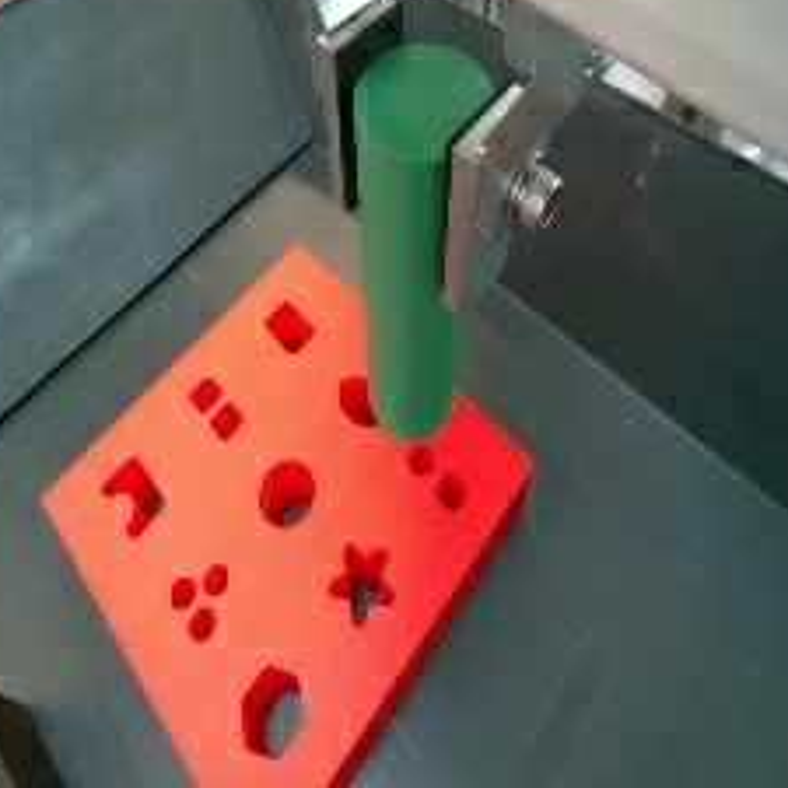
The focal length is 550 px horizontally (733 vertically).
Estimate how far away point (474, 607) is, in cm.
35.6
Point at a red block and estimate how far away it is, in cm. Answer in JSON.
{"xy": [250, 541], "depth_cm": 33.4}
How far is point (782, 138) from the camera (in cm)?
6.2
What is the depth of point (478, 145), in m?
0.109
